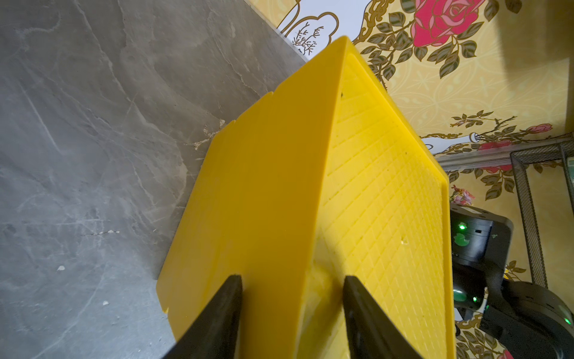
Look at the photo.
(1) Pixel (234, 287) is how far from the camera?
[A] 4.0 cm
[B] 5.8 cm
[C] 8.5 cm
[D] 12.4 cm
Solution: C
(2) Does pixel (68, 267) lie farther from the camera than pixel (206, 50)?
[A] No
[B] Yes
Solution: A
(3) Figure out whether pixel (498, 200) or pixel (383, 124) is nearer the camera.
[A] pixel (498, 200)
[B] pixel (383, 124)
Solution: B
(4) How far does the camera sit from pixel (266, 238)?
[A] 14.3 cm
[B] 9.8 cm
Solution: B
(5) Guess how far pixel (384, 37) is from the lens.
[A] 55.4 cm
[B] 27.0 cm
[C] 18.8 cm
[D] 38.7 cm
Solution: D
